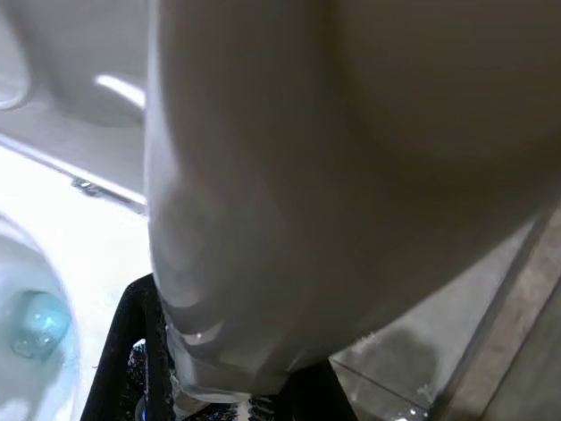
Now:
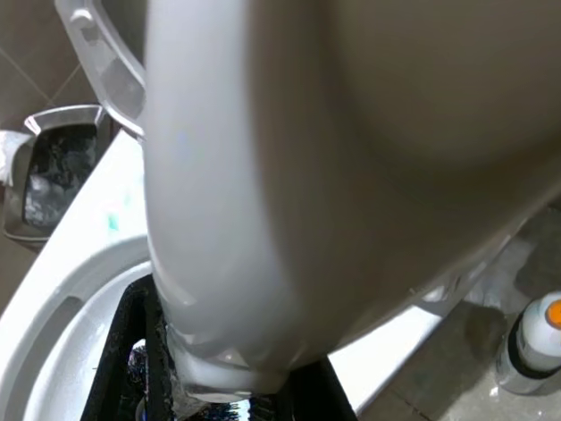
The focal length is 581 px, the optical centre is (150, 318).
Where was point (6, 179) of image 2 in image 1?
out of view
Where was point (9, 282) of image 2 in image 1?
out of view
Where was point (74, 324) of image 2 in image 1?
out of view
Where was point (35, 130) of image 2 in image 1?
out of view
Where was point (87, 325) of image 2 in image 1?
out of view
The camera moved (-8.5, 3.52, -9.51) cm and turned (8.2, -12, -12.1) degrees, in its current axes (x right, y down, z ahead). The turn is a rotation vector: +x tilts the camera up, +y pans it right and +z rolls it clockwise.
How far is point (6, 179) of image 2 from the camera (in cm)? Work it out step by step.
Match in image 1: out of view, so can't triangulate
Depth ≈ 87.8 cm
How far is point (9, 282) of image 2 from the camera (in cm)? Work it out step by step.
Match in image 1: out of view, so can't triangulate
Depth ≈ 113.1 cm
